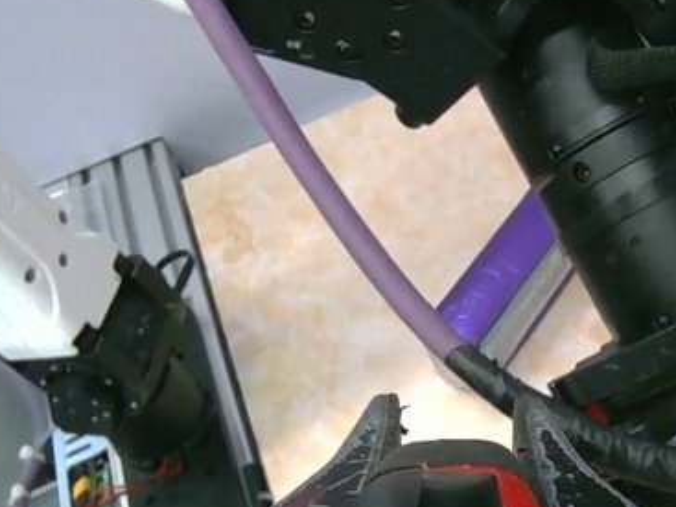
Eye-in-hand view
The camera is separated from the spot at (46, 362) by 43.9 centimeters.
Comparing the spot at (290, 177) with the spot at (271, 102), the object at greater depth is the spot at (290, 177).
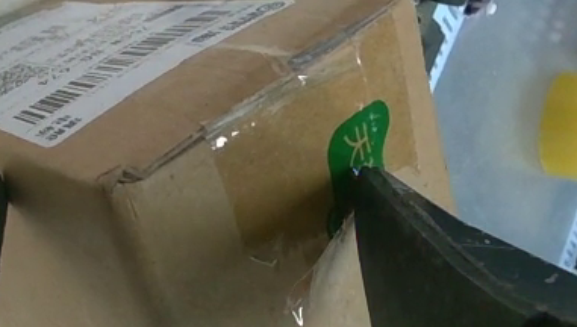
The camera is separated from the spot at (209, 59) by 14.7 centimeters.
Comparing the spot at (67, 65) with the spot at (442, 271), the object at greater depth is the spot at (67, 65).
